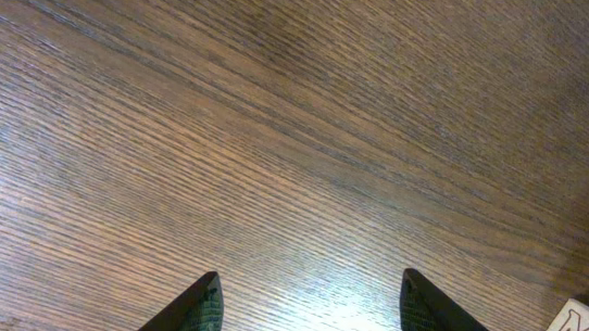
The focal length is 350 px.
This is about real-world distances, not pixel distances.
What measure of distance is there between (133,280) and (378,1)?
0.15 meters

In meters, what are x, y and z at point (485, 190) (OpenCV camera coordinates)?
(0.089, 0.012, 0.159)

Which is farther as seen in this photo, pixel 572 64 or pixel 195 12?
pixel 572 64

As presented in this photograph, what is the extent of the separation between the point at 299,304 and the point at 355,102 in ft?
0.30

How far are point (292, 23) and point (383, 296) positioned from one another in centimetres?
12.7

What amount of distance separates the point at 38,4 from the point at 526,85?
0.19 meters

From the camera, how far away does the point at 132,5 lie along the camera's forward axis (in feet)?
0.40

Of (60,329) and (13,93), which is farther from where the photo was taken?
(60,329)

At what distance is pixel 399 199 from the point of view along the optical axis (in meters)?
0.15

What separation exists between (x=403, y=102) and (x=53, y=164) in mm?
134

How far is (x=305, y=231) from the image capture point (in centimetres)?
15.0

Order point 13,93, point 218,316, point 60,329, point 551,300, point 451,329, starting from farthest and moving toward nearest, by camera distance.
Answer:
point 551,300 → point 60,329 → point 13,93 → point 218,316 → point 451,329

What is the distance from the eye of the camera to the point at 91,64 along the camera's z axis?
0.406 ft

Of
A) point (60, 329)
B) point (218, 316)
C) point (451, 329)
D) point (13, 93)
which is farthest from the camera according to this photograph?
point (60, 329)

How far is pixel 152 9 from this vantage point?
12.2 cm

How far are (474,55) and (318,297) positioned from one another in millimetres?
124

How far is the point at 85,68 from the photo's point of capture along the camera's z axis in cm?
12.4

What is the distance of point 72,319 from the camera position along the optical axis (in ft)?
0.47

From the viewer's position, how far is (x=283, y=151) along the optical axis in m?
0.14

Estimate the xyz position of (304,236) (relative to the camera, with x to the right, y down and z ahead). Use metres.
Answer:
(0.005, 0.030, 0.150)

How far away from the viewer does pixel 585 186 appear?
167 millimetres

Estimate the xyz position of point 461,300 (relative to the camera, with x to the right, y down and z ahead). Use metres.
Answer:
(0.084, 0.068, 0.172)

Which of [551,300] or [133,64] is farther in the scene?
[551,300]
